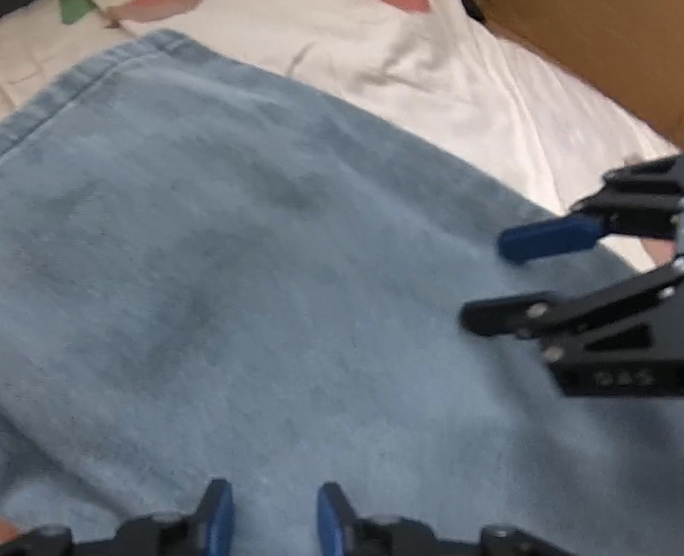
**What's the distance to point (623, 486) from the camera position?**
around 201 millimeters

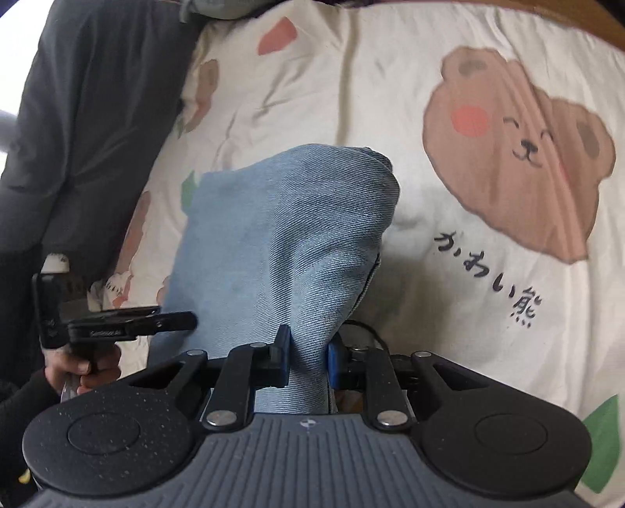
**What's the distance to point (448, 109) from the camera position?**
around 217 millimeters

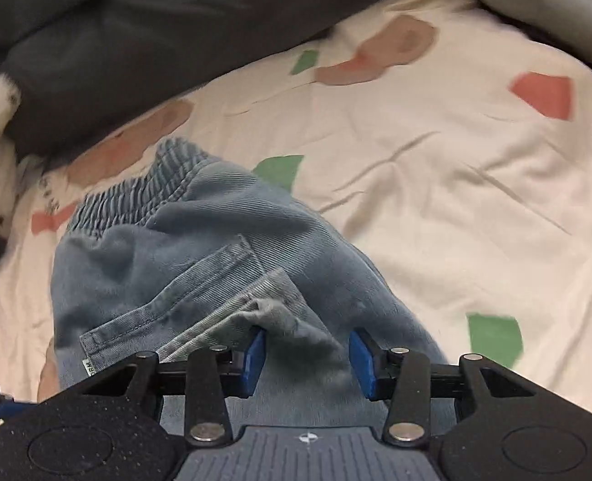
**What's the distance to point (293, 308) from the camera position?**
around 158 millimeters

